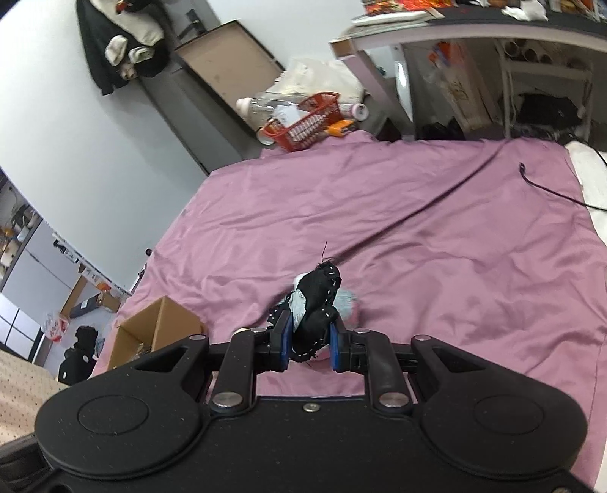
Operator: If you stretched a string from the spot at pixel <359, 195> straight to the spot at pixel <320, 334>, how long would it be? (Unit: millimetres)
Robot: 354mm.
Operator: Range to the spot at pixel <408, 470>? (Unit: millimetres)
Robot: 36mm.
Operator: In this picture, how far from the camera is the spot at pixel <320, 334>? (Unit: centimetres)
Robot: 12.3cm.
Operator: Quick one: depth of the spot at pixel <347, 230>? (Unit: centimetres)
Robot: 41.4cm.
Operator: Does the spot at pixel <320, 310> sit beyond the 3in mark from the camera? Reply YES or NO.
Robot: YES.
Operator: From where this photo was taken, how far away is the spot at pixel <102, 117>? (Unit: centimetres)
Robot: 109.0cm.
